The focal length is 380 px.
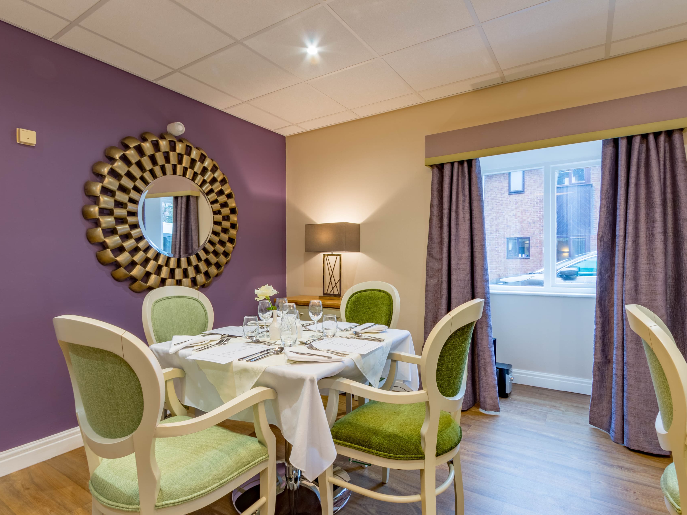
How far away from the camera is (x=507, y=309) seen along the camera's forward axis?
3.83 meters

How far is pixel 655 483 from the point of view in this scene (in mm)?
2087

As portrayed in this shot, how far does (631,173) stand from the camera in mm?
2620

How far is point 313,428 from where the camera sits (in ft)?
4.77

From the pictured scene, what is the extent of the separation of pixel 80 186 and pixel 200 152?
3.35ft

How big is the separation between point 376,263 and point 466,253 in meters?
0.93

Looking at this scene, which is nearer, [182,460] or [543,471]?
[182,460]

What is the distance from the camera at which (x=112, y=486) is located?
123 cm

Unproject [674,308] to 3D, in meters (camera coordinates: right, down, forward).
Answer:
(2.17, 0.34, 2.54)

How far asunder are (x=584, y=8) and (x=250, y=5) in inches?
74.2

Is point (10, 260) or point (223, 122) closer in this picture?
point (10, 260)

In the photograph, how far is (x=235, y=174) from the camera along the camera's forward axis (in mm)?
3746

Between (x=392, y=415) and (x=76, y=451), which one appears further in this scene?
(x=76, y=451)

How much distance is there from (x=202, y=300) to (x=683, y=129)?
11.1 ft

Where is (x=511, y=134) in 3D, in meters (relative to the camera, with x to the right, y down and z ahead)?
(1.33, -0.98, 3.06)

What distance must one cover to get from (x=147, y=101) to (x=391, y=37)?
6.37ft

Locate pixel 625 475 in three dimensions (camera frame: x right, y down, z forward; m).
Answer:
(1.58, 1.22, 2.17)

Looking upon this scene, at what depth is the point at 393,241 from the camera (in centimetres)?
371

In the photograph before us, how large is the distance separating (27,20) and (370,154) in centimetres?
270

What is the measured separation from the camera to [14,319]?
7.48 ft

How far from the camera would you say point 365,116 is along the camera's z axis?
383 centimetres

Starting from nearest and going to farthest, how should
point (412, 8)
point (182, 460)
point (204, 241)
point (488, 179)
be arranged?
1. point (182, 460)
2. point (412, 8)
3. point (204, 241)
4. point (488, 179)

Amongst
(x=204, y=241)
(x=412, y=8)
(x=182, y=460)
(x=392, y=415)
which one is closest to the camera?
(x=182, y=460)
